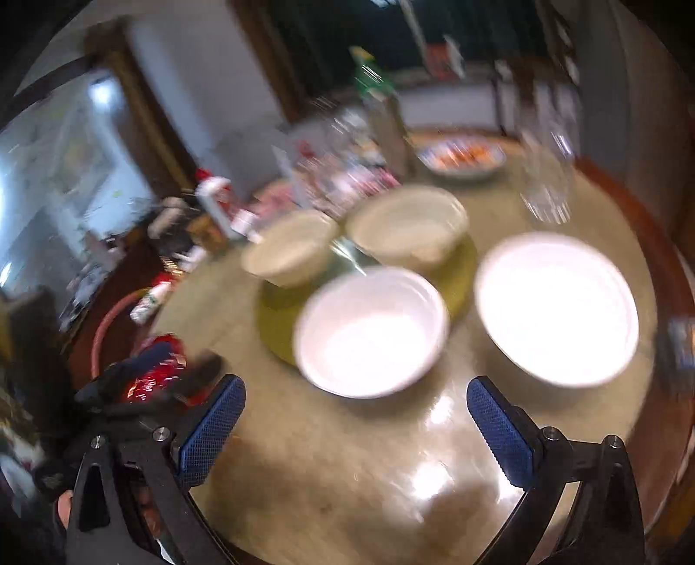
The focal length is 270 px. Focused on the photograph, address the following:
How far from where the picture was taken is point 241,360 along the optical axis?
1.189ft

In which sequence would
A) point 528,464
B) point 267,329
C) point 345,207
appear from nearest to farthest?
point 528,464 → point 267,329 → point 345,207

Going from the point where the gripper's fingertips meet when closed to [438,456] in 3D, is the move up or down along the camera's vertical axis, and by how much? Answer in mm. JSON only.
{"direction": "down", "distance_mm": 107}

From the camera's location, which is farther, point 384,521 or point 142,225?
point 142,225

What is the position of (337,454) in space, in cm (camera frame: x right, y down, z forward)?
(-1.7, 15.6, 23.6)

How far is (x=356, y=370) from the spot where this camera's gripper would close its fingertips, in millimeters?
121

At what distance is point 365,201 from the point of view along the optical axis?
47.7cm

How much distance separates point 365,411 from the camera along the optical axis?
26.0 cm

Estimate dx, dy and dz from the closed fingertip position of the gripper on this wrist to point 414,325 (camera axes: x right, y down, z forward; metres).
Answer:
(0.056, -0.011, 0.123)

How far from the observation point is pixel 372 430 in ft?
0.796

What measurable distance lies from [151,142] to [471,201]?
182.5cm

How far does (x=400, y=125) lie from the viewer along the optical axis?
0.452 m

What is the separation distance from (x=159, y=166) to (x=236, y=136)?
1.948ft

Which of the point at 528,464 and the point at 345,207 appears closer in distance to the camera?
the point at 528,464

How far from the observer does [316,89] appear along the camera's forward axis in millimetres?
1336

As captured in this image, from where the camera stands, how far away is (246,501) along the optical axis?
21.8 cm

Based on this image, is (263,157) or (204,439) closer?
(204,439)

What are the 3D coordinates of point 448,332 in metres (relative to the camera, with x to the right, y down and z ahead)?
(0.106, 0.038, 0.286)

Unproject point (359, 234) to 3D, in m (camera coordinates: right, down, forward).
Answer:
(0.006, -0.084, 0.340)

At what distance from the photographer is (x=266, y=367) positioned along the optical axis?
34.0 cm

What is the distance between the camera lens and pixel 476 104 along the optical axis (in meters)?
1.130

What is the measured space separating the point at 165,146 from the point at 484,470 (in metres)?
2.111

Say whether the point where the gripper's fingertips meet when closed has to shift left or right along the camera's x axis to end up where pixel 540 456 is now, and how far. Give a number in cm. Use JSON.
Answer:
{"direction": "right", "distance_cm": 5.5}

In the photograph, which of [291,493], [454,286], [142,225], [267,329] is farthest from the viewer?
[142,225]

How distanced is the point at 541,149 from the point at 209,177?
63.8 cm

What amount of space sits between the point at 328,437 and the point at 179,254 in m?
0.683

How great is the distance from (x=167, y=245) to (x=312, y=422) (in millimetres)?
723
